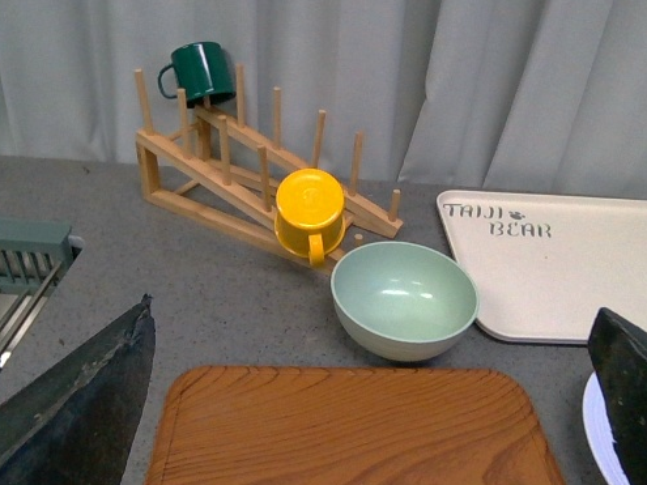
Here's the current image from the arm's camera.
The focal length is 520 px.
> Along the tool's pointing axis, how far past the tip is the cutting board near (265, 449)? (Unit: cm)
17.5cm
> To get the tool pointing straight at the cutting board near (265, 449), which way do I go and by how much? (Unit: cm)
left by 5.0cm, down by 27.0cm
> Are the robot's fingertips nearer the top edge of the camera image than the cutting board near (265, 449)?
yes
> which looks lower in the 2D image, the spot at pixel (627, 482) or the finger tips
the spot at pixel (627, 482)
